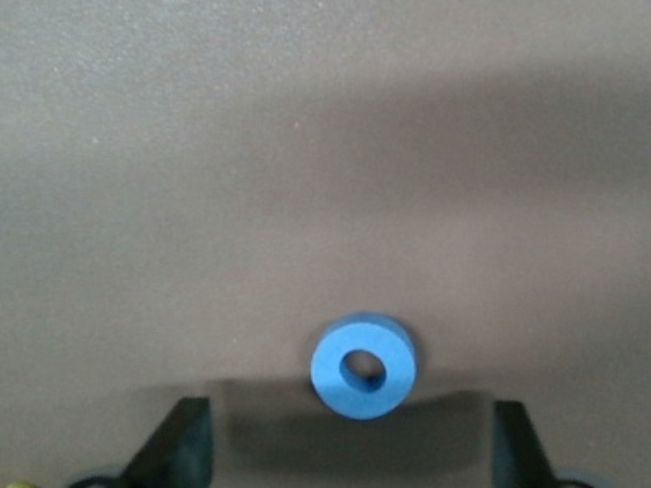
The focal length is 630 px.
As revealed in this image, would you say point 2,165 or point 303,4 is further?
point 2,165

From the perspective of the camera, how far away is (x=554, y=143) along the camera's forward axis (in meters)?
0.139

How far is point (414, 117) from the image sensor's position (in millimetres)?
142

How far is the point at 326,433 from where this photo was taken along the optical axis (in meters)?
0.167

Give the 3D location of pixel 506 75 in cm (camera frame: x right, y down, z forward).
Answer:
(4.1, -3.8, 13.7)

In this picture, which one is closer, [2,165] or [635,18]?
[635,18]

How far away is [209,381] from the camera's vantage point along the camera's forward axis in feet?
0.548

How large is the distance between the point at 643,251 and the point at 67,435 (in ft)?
0.505

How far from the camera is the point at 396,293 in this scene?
15.4cm

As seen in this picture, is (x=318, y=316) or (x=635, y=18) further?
(x=318, y=316)

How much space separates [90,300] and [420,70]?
0.099 m

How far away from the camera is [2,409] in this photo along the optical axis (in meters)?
0.178

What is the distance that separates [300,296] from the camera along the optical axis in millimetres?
158

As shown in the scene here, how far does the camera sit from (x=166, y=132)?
0.152 meters

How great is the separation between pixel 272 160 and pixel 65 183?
0.167 ft

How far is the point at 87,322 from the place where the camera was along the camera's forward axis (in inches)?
6.60

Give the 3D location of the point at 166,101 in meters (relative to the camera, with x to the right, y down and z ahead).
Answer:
(-0.037, -0.033, 0.150)

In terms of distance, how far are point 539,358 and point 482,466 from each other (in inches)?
1.29

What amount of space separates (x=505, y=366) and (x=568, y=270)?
2.9 cm

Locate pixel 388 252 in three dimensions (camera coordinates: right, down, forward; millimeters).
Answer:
(15, 2, 152)
